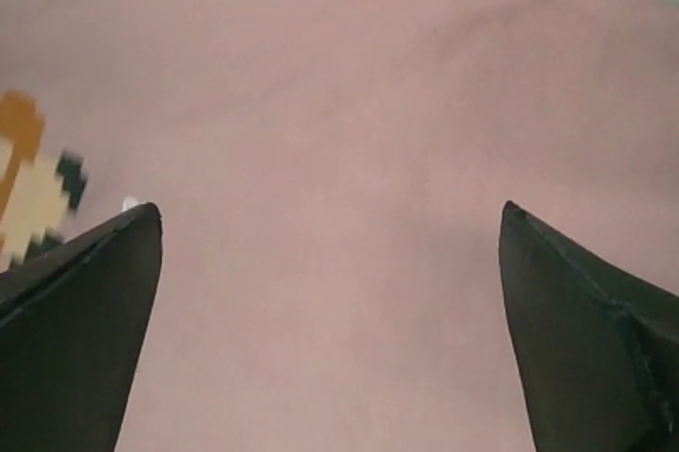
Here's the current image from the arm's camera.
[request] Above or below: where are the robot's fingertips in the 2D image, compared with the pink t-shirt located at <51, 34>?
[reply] below
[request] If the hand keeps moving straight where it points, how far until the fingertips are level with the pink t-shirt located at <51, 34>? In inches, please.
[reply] 7.4
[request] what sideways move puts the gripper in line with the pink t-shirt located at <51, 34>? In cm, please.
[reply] 15.7 left
